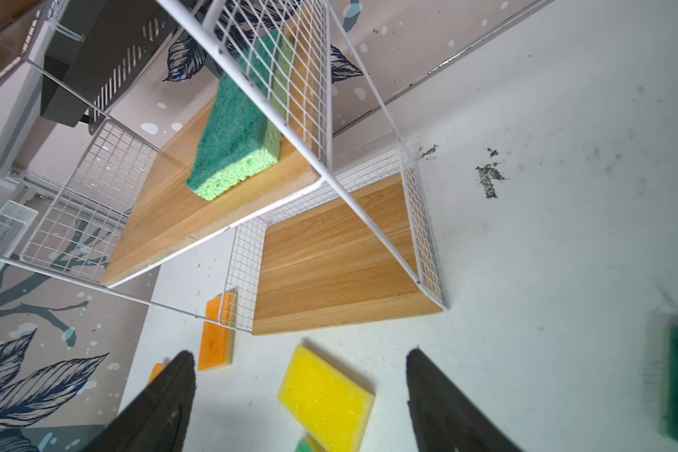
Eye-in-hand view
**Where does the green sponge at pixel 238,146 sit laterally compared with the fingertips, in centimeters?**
That's 3.2 cm left.

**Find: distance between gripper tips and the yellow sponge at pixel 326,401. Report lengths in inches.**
My estimate: 10.6 in.

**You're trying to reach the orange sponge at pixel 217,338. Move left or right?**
Left for the orange sponge at pixel 217,338.

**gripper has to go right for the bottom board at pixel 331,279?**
Yes

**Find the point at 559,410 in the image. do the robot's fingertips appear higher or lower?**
The robot's fingertips are higher in the image.

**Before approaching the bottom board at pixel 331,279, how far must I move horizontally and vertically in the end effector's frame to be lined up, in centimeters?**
To line the gripper up with the bottom board at pixel 331,279 in its own frame, it should move 4.9 cm right and 17.0 cm down.

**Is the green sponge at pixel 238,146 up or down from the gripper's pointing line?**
In the end effector's frame, pointing straight at the green sponge at pixel 238,146 requires the gripper to move up.

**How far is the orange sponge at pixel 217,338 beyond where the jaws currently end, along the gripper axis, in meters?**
0.267 m in the pointing direction.

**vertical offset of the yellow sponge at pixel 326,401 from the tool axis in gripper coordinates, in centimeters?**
The gripper should go 23.9 cm down.

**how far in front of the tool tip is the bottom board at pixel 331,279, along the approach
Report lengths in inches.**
The bottom board at pixel 331,279: 9.5 in.

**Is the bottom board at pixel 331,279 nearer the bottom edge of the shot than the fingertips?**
No.

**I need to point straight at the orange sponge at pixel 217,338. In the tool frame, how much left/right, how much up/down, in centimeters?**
The gripper should go 14.2 cm left and 31.7 cm down.

